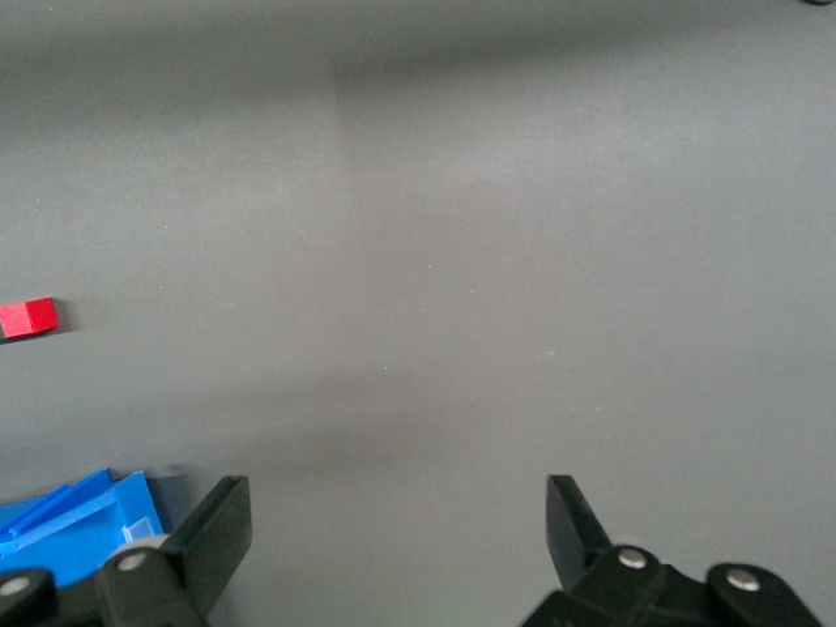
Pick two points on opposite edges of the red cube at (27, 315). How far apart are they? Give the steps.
Real size ≈ 3.8 cm
Edge pixels: (25, 302), (31, 335)
Apparent size = √((31 - 25)² + (335 - 302)²) = 34 px
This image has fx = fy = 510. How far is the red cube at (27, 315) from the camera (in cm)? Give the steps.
Distance from the camera = focal length × real size / apparent size = 510 × 3.8 / 34 = 57.0 cm
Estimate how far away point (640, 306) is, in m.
0.562
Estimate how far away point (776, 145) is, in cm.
52.6
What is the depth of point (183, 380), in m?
0.595
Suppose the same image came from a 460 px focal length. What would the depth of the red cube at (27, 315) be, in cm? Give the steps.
Distance from the camera = focal length × real size / apparent size = 460 × 3.8 / 34 = 51.4 cm
